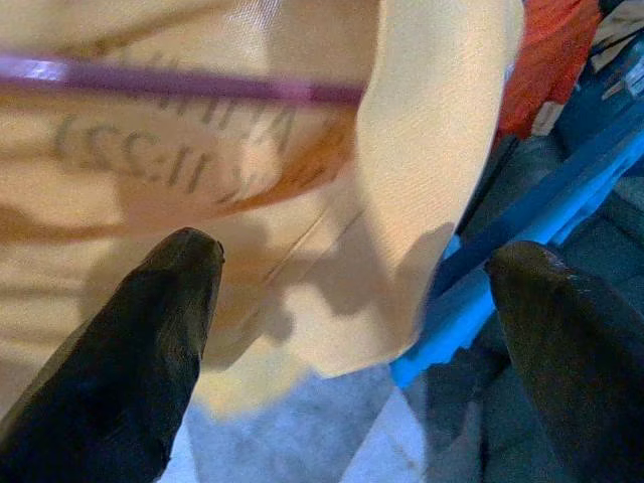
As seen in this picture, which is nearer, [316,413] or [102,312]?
[102,312]

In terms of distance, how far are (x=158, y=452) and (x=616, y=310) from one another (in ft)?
0.27

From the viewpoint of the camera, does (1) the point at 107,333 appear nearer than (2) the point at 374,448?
Yes

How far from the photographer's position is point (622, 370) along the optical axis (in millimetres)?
62

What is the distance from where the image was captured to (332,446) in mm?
795

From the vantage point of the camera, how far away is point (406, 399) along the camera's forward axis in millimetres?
898

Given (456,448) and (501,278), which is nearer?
(501,278)

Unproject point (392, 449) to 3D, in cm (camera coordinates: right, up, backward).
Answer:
(14.5, -43.4, -83.4)

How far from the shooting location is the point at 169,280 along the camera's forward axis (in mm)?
74

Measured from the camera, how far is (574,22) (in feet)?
1.68

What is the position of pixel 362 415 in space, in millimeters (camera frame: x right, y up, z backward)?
(84, -370, -849)

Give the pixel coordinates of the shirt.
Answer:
[202, 161]

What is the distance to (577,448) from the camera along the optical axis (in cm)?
7.1

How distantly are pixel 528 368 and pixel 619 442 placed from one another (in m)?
0.02

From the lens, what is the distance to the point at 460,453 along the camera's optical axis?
34.48 inches

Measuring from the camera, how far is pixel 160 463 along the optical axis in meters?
0.07

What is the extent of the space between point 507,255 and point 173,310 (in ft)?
0.25

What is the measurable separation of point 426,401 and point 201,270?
0.94 metres
